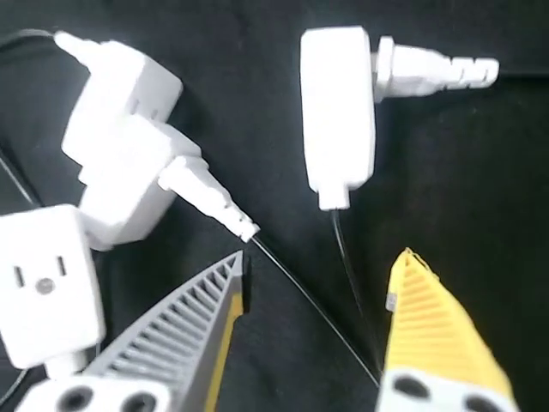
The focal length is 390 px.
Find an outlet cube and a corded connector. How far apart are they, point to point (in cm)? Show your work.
Outlet cube: at (43, 284), depth ≈ 12.5 cm
Corded connector: at (429, 69), depth ≈ 11.9 cm
Gap in the image plane ≈ 13.8 cm
Depth gap = 12.5 - 11.9 = 0.6 cm
Distance = √(gap in the image plane² + depth gap²) = √(13.8² + 0.6²) = 13.8 cm
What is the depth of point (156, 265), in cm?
16.3
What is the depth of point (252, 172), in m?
0.154
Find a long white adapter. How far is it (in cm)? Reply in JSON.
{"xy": [336, 112], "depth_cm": 11.4}
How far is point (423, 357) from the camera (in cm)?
8.3
